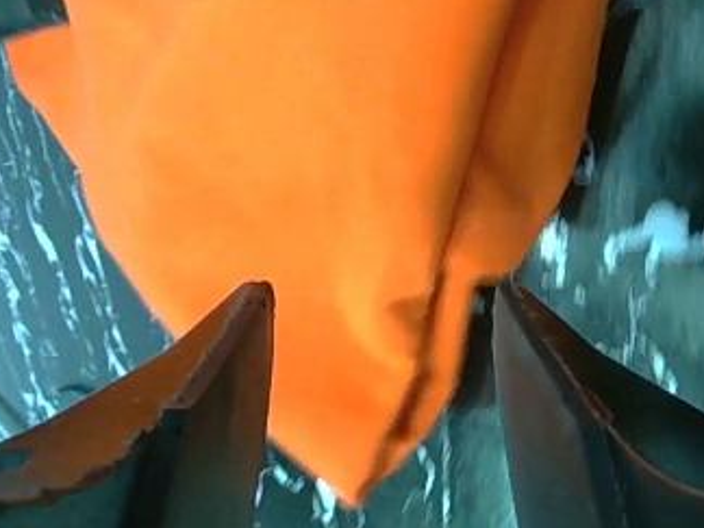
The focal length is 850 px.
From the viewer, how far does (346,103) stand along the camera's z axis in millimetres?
161

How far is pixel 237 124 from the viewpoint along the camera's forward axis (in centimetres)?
19.3

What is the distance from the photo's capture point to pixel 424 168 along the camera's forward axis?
0.15 meters

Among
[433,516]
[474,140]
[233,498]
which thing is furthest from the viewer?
[433,516]

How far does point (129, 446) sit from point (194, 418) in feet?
0.04

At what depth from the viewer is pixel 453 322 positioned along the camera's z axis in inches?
6.93

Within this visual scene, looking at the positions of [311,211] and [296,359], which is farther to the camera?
[296,359]

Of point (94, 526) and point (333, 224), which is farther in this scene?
point (333, 224)

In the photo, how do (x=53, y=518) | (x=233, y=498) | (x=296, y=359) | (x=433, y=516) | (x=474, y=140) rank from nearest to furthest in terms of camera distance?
(x=53, y=518)
(x=233, y=498)
(x=474, y=140)
(x=296, y=359)
(x=433, y=516)

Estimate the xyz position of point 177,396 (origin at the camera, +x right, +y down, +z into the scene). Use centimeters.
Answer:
(-1.9, 1.5, 9.7)

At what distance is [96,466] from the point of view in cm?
7.5

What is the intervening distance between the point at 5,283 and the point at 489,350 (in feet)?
1.28

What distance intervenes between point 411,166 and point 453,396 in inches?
3.24

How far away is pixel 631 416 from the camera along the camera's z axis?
88 millimetres

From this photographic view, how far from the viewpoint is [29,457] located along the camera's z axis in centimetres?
7.9

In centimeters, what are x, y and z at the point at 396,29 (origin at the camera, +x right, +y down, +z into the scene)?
(0.8, -4.0, 14.2)

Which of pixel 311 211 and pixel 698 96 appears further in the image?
pixel 311 211

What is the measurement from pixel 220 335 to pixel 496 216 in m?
0.06

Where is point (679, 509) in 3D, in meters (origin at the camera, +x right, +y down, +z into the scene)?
(0.022, 0.016, 0.057)

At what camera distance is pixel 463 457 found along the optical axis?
8.71 inches

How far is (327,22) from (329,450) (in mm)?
109

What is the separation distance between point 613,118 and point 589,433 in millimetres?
82

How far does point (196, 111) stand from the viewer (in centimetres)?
20.1
